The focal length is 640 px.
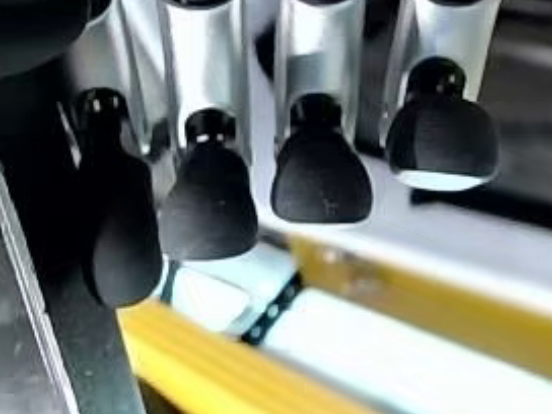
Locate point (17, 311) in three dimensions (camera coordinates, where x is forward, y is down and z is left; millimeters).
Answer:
(117, 19, 47)

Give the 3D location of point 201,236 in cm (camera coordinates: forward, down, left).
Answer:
(12.0, 0.6, 1.4)

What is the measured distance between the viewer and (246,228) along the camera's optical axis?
124 mm

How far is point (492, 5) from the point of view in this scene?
12.5 centimetres

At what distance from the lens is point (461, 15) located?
0.408 feet

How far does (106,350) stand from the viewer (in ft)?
0.39

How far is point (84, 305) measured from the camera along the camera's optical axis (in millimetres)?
113

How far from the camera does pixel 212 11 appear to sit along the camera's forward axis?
0.385ft

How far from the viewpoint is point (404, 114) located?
0.13 m

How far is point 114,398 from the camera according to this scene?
0.401ft

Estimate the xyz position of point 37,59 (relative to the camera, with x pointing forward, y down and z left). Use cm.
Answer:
(7.0, -1.6, 2.6)

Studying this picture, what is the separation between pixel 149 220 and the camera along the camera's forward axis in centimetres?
11.3
